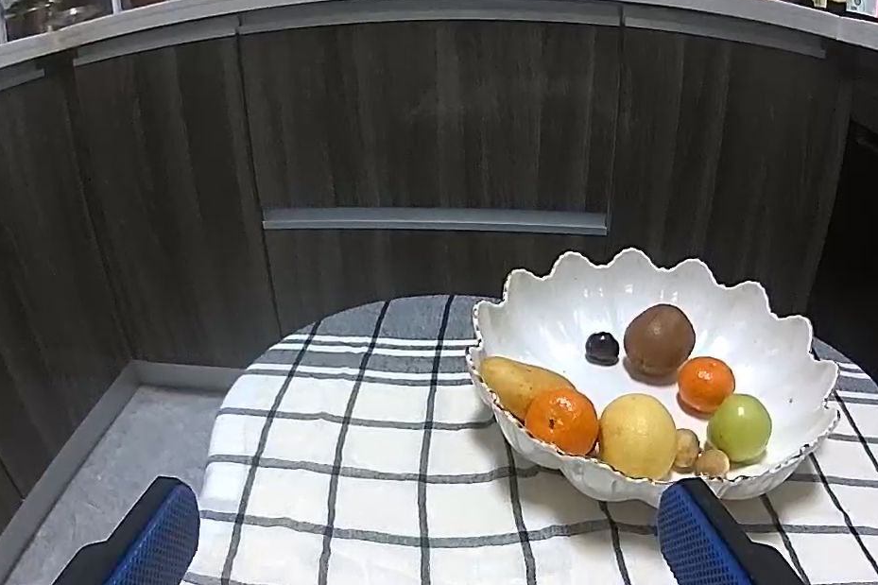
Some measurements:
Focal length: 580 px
Would the large orange mandarin located at (563, 418) make it through a 3 cm-wide passage?
no
Which is further off, the white scalloped bowl located at (542, 323) or the lemon located at (636, 430)?
the white scalloped bowl
